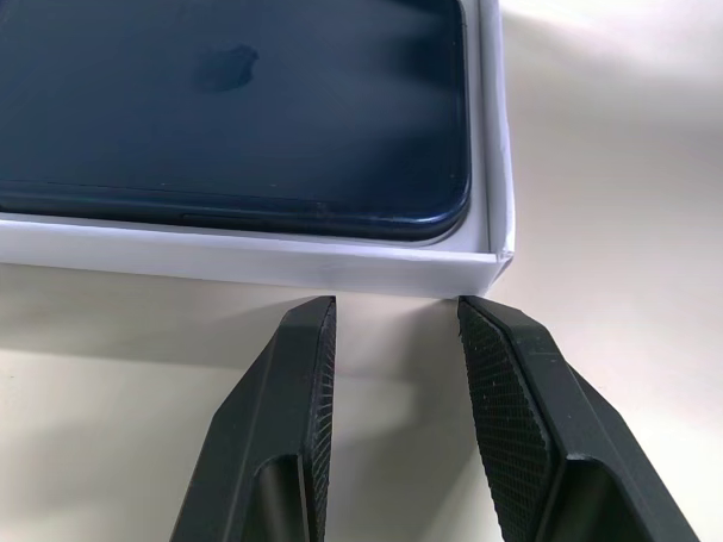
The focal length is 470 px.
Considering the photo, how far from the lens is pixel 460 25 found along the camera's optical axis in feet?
0.404

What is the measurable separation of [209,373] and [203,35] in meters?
0.083

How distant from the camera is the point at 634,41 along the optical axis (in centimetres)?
15.0

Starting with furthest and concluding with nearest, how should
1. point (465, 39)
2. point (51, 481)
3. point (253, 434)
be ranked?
point (465, 39)
point (51, 481)
point (253, 434)

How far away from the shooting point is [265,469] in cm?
5.9

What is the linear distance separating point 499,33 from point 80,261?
0.372ft

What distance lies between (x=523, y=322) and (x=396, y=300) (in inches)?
1.19

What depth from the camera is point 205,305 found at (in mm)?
103

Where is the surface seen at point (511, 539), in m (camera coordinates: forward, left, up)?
(0.070, -0.023, -0.040)

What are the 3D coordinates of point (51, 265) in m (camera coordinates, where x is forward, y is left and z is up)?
(0.102, 0.069, 0.001)

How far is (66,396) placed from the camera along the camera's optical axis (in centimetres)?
9.3

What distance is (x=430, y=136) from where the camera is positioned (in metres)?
0.102

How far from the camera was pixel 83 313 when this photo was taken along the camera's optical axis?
0.101 m

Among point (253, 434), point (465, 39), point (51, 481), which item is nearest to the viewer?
point (253, 434)

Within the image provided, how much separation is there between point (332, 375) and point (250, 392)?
0.030 metres

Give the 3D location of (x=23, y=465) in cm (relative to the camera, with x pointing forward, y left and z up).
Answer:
(8.7, 6.5, -3.7)

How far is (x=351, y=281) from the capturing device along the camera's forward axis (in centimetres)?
10.1

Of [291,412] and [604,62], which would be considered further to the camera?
[604,62]

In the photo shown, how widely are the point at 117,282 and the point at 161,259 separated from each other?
17 mm

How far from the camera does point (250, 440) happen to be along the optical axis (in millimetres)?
61

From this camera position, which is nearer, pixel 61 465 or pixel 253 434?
pixel 253 434
